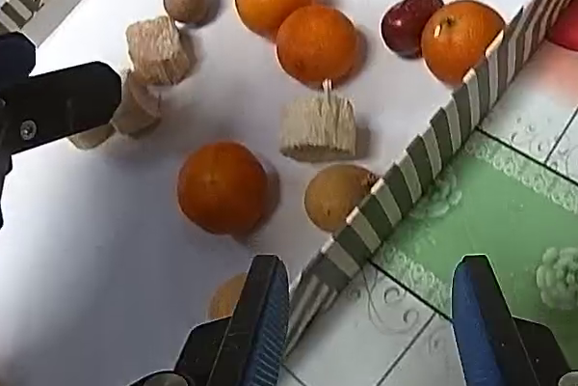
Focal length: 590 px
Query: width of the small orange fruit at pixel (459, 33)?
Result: 1.2 inches
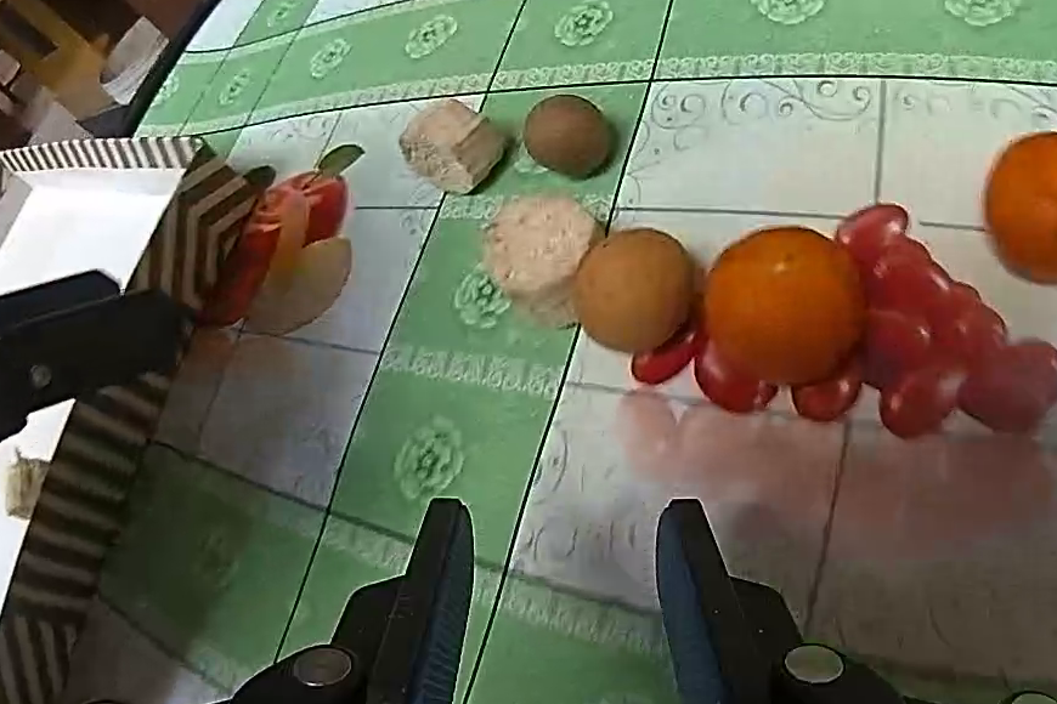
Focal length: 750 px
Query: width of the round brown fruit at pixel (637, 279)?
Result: 1.1 inches
